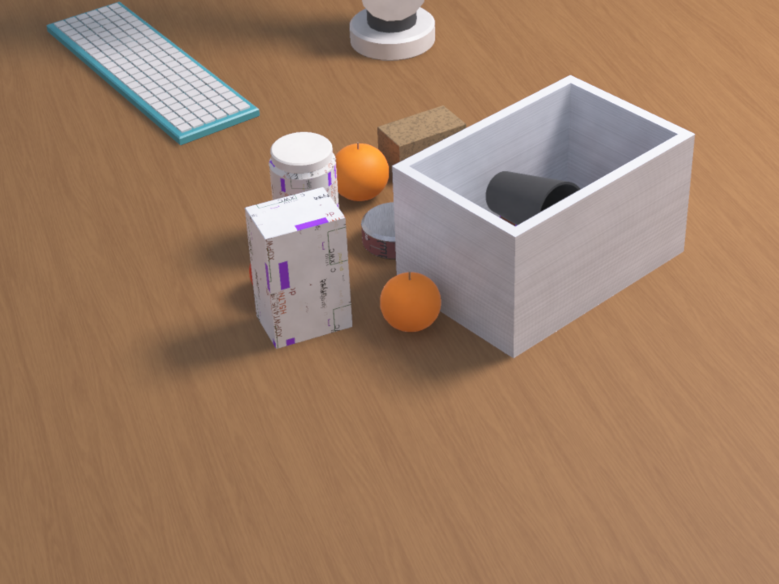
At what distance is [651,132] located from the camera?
1881 mm

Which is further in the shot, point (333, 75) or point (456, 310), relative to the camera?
point (333, 75)

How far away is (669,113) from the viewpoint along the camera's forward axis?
221.4cm

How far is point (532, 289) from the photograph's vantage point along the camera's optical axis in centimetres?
175.8

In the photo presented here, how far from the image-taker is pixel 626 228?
1.836 m

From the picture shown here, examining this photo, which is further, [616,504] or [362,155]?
[362,155]

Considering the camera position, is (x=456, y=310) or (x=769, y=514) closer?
(x=769, y=514)

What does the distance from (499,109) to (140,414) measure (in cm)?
77.3

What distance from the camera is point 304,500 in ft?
5.322

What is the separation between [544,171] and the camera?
78.63 inches

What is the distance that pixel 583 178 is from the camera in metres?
2.014

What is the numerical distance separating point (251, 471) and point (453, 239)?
0.355 metres

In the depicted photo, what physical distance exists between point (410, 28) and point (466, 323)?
690mm

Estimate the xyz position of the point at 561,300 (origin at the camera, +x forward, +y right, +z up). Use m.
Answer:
(1.808, 0.198, -0.010)

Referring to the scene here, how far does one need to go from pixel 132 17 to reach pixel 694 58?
2.872 ft

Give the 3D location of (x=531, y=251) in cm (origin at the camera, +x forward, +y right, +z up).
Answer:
(172.5, 15.7, 4.4)

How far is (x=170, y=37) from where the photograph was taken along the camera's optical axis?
2450mm

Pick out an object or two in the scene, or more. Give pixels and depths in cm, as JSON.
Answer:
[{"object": "keyboard", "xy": [152, 73], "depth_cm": 232.5}]
